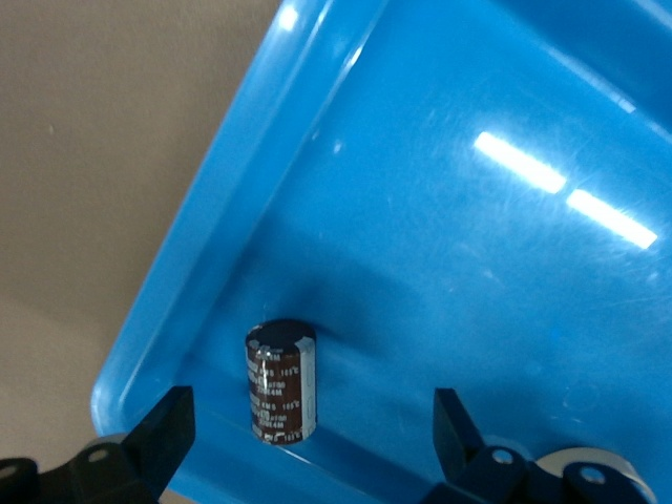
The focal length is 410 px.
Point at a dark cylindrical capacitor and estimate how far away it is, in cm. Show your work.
Pixel: (278, 345)
Edges: (280, 320), (282, 443)
Size in the image = √((282 − 280)² + (443 − 320)²) = 123 px
Real size ≈ 5.1 cm
Distance from the camera = focal length × real size ÷ size in the image = 410 × 5.1 ÷ 123 = 17.0 cm
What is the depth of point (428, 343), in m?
0.184
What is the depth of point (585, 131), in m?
0.152
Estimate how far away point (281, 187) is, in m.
0.163
